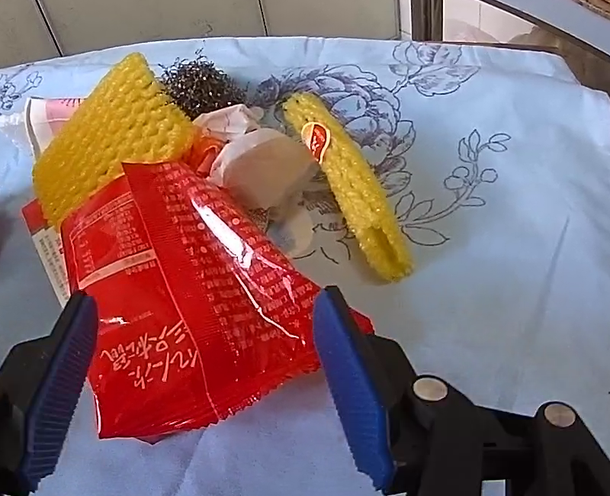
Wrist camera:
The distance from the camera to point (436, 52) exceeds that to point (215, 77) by 0.05 m.
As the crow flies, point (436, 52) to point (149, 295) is 0.24 m.
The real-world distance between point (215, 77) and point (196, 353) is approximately 0.15 m.
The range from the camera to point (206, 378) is 0.14 m.
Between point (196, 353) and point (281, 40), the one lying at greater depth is point (281, 40).
